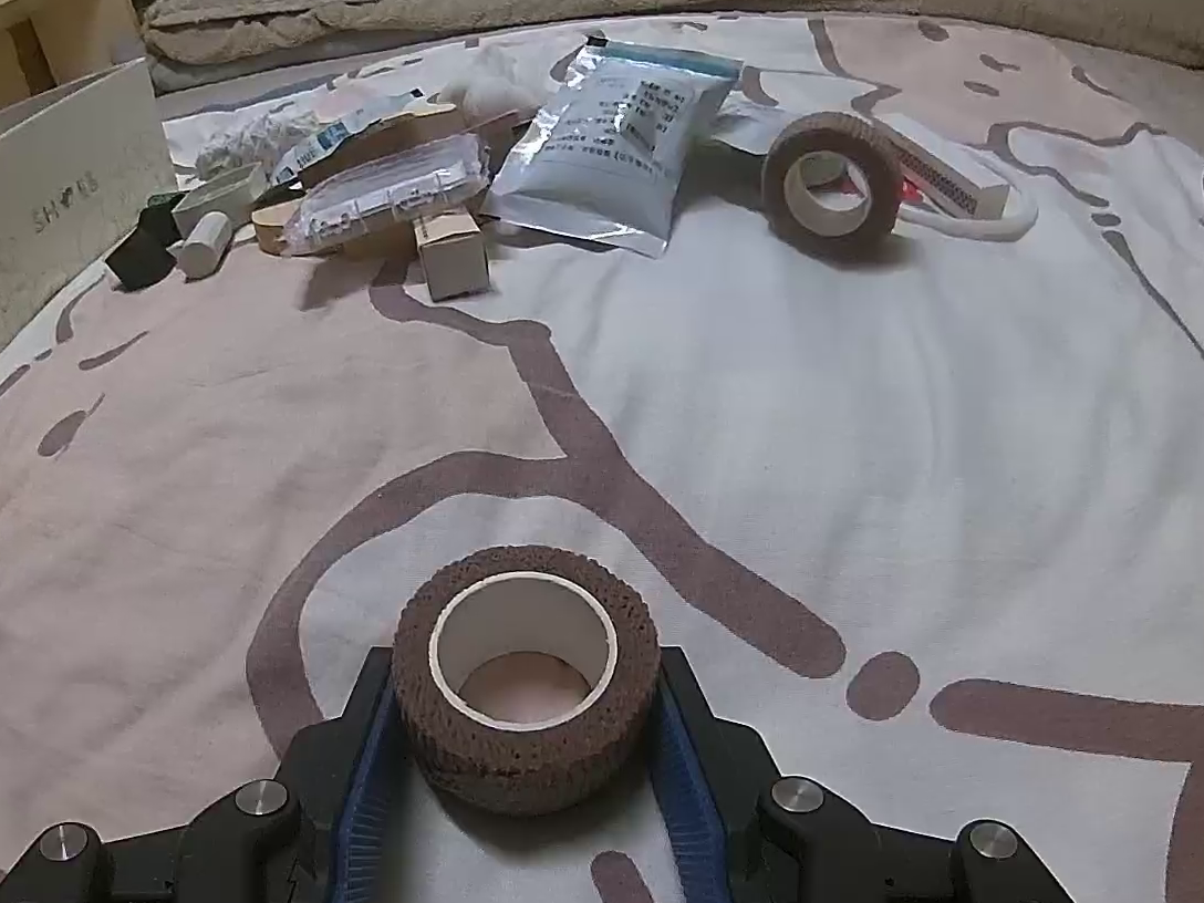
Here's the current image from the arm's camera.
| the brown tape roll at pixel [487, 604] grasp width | 3.9 cm |
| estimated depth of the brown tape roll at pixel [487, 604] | 11.1 cm |
